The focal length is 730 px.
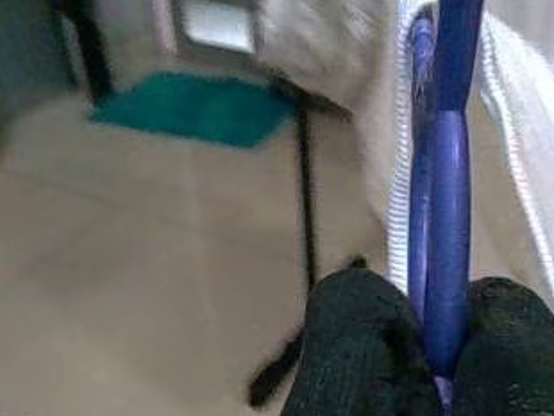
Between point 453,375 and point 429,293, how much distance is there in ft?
0.03

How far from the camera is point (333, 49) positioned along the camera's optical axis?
2.690ft

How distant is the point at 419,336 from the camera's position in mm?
79

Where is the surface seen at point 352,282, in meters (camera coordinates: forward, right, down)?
(0.090, 0.010, 0.009)

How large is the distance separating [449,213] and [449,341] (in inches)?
0.62

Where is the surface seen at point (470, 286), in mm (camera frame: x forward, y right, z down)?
(90, 25, 10)

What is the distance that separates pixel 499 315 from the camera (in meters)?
0.08

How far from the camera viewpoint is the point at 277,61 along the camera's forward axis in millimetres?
837

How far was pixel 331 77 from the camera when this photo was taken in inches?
33.81

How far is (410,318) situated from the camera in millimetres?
81

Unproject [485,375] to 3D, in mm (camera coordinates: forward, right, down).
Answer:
(70, 21, 17)

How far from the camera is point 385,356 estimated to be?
0.235 ft

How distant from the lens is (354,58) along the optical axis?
823mm

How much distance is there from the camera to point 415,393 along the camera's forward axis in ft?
0.22
